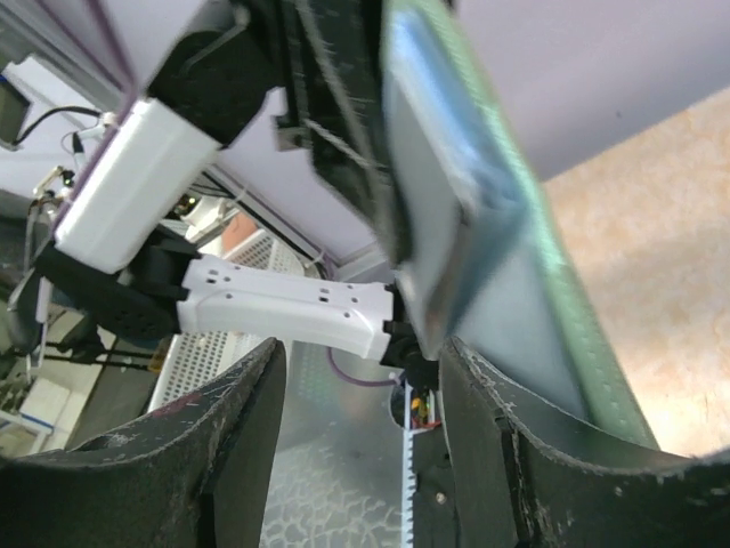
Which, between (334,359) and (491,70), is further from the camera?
(334,359)

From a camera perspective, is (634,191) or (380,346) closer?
(380,346)

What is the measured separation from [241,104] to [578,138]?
534 millimetres

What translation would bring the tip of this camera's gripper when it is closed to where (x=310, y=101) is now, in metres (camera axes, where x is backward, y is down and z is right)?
(-0.045, -0.089, -0.021)

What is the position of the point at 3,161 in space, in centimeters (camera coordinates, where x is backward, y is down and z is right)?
(-318.0, -71.8, -230.9)

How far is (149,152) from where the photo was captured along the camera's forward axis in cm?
32.4

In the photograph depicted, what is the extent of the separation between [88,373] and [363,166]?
15.080 feet

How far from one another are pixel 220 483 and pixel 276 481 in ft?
2.154

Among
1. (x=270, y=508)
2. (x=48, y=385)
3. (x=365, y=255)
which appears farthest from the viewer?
(x=48, y=385)

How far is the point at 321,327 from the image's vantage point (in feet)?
1.527

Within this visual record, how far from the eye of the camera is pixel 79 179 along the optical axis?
37.3cm

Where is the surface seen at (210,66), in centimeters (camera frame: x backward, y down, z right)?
(-26.9, -11.2, -8.4)

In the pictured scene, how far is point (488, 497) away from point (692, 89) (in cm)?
69.1

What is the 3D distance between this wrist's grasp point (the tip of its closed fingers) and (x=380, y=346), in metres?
0.323

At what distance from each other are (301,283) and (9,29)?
1.599 feet

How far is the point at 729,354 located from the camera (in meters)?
0.398

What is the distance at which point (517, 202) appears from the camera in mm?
107

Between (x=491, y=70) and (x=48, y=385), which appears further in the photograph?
(x=48, y=385)

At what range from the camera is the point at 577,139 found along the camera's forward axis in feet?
2.190

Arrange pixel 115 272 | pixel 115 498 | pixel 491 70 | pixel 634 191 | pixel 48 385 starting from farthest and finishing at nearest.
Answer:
pixel 48 385 > pixel 491 70 > pixel 634 191 > pixel 115 272 > pixel 115 498

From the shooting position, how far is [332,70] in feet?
0.530

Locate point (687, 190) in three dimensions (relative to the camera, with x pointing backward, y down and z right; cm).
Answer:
(-50.7, -8.8, 33.9)

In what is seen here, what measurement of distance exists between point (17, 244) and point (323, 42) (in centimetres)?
295.2

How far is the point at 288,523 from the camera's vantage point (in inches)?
24.48

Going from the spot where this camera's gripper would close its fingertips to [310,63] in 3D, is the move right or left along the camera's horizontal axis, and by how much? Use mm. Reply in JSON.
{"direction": "left", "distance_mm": 20}

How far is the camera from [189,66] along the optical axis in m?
0.270

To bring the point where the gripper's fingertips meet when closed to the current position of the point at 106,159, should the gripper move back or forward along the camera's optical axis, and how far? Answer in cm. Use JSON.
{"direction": "forward", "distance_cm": 18.7}
